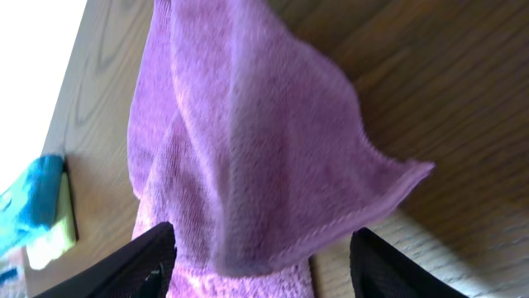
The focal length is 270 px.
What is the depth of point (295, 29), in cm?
14.4
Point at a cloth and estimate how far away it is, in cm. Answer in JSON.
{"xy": [28, 199], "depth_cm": 37.0}
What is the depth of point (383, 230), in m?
0.117
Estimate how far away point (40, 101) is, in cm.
47.6
